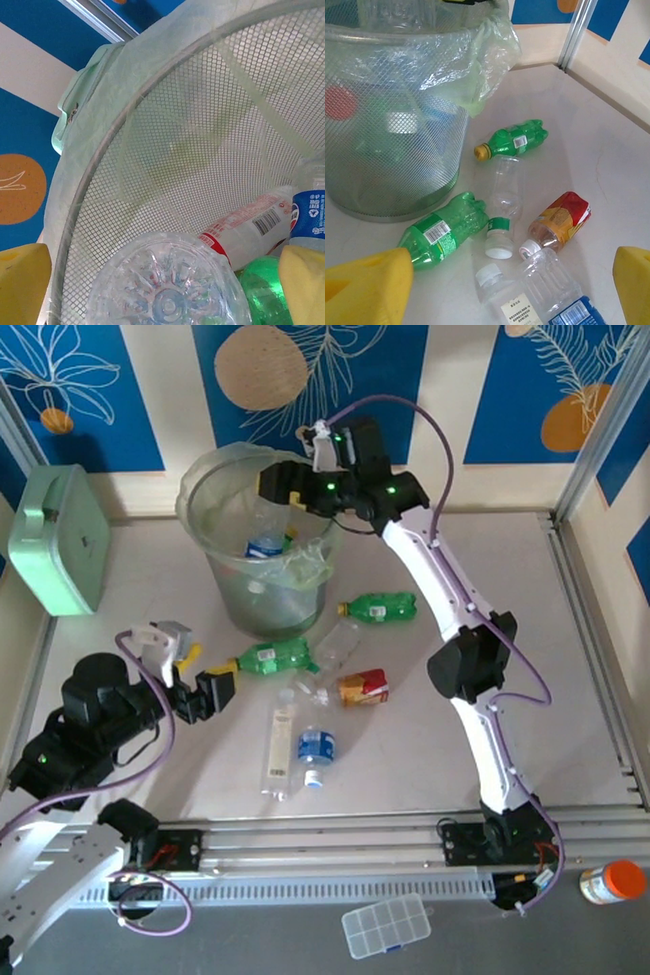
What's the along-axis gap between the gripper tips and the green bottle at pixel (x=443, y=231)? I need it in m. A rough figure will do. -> approximately 0.19 m
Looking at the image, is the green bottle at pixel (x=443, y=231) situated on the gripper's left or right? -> left
